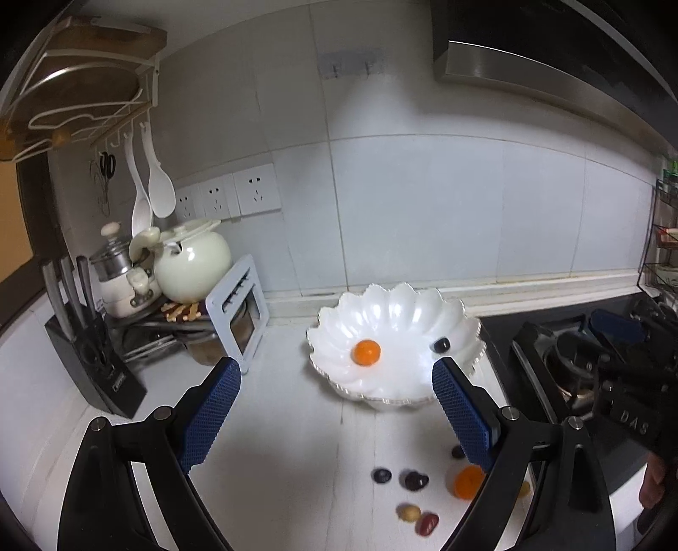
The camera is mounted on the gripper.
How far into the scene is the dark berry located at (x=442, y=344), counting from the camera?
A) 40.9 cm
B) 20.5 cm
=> A
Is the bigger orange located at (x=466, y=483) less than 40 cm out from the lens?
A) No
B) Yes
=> B
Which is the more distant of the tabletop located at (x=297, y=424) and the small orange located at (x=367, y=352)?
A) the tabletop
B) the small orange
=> B
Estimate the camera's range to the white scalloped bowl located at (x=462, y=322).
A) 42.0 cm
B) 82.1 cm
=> A
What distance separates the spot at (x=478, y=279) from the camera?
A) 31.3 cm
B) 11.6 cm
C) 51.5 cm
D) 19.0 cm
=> C
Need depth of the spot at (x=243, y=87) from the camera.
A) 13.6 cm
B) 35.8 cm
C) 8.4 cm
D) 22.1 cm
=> B
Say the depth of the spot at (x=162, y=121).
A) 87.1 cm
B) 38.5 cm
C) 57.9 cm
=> B
